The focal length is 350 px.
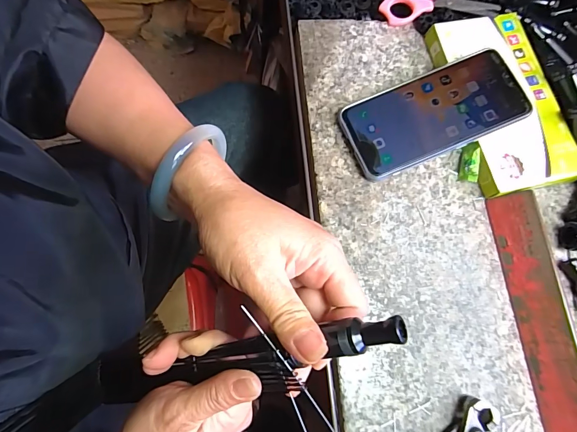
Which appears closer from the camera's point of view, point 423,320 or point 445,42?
point 423,320

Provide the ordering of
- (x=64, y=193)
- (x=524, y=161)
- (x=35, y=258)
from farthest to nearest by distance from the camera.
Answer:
1. (x=524, y=161)
2. (x=64, y=193)
3. (x=35, y=258)

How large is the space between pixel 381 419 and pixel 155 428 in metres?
0.163

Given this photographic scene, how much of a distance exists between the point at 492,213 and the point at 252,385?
0.840ft

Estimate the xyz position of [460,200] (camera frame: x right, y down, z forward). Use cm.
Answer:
(15.6, -1.4, 31.8)

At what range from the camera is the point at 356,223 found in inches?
11.89

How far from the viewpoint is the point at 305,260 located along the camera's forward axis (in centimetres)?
19.0

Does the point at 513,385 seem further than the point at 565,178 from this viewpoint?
No

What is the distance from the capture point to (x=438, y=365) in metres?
0.279

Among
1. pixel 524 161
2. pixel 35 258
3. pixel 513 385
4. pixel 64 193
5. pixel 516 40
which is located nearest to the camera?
pixel 35 258

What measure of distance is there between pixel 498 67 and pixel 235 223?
0.957ft

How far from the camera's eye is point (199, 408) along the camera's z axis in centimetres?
20.0

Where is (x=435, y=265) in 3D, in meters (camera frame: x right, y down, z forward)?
(0.126, 0.042, 0.300)

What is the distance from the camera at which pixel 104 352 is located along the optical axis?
325 millimetres

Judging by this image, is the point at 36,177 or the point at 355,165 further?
the point at 355,165

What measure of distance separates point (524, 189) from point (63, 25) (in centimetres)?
37.0

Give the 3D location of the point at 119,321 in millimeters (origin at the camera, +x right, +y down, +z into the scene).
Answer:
(-167, 105, 348)

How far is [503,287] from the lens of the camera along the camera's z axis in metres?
0.302

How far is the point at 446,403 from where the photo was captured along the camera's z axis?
0.272 metres

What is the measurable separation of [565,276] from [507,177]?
10.3cm

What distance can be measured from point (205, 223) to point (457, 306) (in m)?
0.225

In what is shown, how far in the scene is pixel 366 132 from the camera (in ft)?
1.024

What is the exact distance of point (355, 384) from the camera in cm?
26.9
